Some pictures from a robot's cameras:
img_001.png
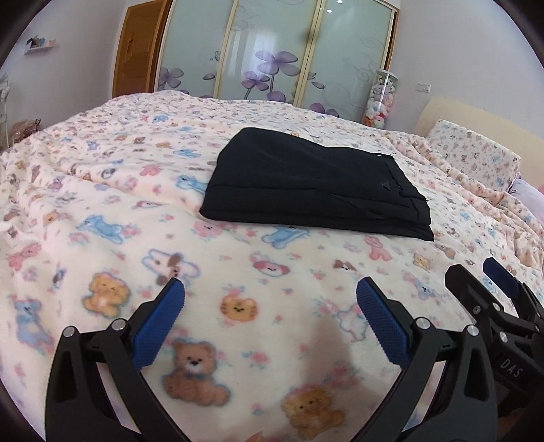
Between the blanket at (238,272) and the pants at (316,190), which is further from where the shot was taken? pants
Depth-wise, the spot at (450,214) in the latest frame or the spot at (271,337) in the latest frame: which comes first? spot at (271,337) in the latest frame
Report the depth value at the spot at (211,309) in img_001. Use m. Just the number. 0.116
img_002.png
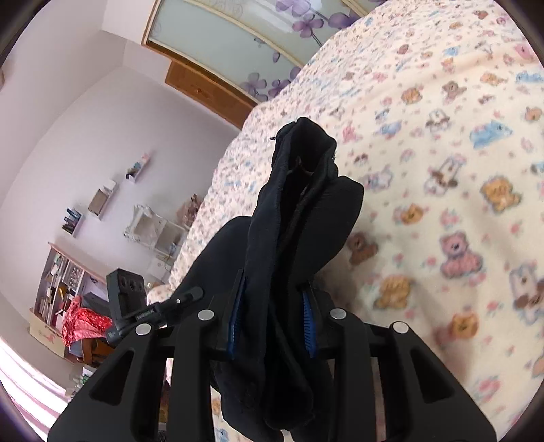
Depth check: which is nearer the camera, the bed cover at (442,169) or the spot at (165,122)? bed cover at (442,169)
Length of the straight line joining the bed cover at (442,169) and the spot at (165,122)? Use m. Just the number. 3.319
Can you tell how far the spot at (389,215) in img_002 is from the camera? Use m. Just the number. 0.178
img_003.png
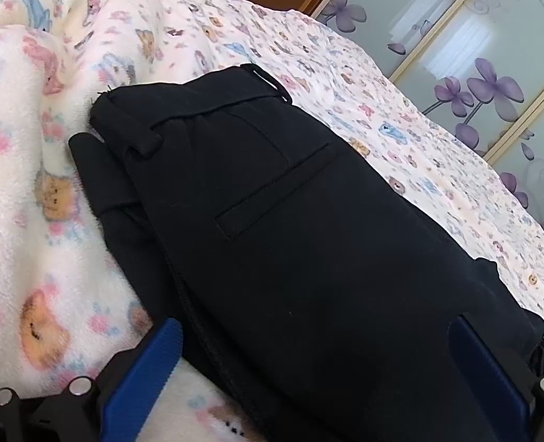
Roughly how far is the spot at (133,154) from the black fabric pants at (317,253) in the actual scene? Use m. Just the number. 0.098
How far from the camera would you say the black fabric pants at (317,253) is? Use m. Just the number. 0.151
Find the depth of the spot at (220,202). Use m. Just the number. 0.139
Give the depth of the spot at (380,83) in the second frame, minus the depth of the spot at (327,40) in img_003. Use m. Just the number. -0.438
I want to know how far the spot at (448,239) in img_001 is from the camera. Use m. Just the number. 0.254
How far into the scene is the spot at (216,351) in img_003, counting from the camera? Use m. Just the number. 0.106
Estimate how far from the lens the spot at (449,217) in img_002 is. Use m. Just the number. 0.123
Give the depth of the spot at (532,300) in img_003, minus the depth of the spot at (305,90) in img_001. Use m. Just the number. -1.434
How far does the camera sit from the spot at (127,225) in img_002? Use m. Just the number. 2.059
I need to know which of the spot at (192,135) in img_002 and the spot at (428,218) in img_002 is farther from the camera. spot at (192,135) in img_002
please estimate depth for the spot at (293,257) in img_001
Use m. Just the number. 0.174
